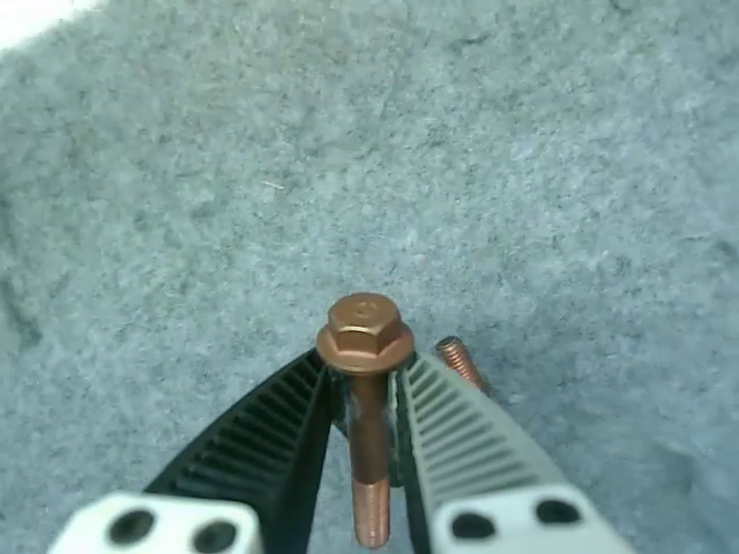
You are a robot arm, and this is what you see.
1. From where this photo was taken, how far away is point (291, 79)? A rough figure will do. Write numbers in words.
one hundred seventy millimetres
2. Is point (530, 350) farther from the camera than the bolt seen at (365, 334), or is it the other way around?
point (530, 350)
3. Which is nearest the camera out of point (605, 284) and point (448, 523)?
point (448, 523)
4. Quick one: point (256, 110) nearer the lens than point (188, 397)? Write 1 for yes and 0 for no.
1
